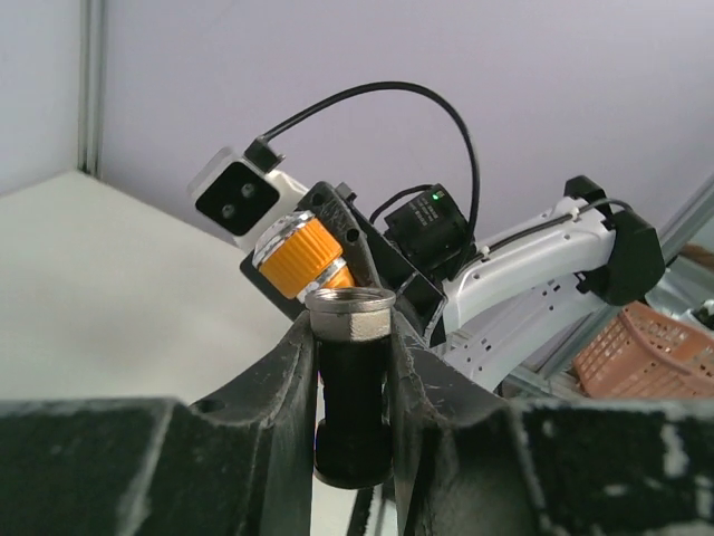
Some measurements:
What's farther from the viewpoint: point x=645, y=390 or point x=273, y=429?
point x=645, y=390
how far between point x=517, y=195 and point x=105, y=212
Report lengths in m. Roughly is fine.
0.73 metres
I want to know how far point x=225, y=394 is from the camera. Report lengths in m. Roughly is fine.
0.08 metres
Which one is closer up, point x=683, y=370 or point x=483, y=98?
point x=483, y=98
